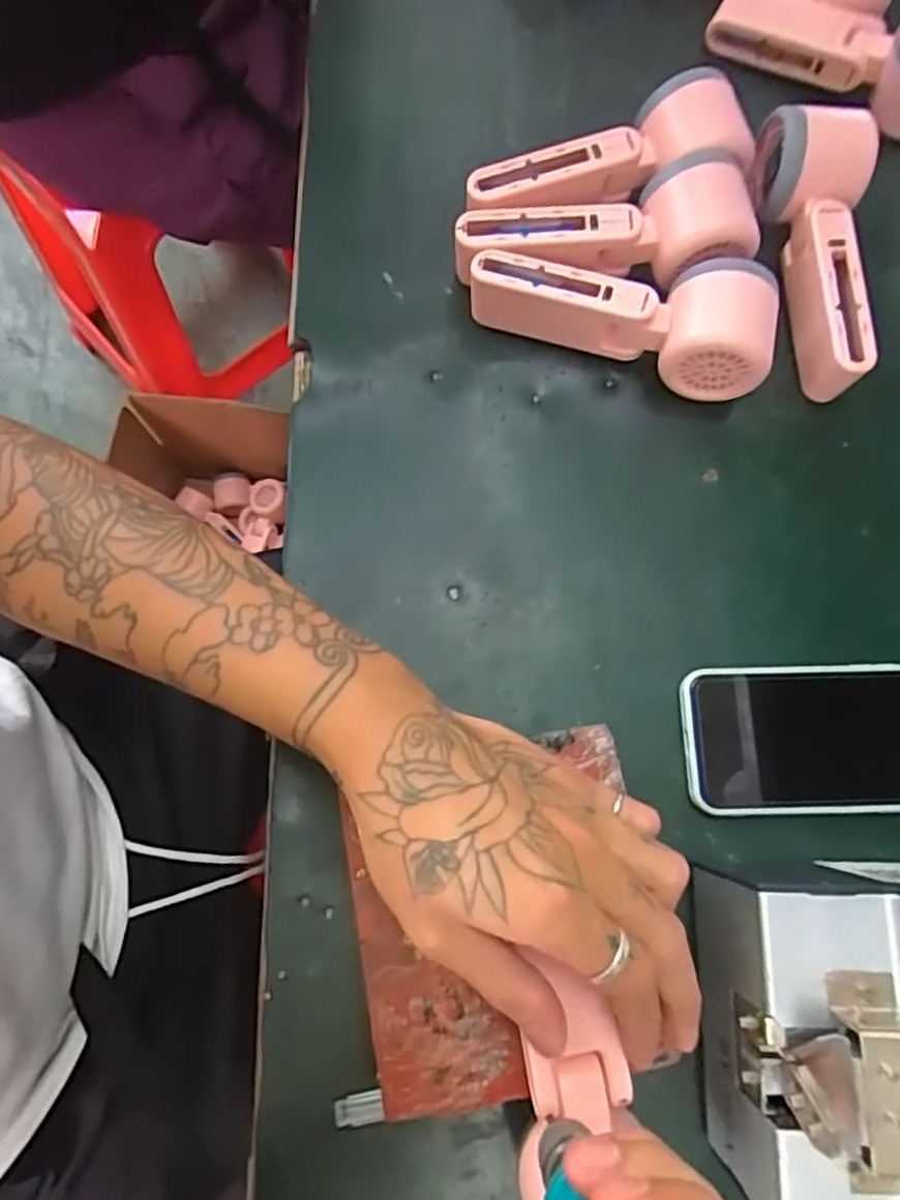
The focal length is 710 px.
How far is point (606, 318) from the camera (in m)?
0.37
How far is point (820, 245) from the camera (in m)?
0.39
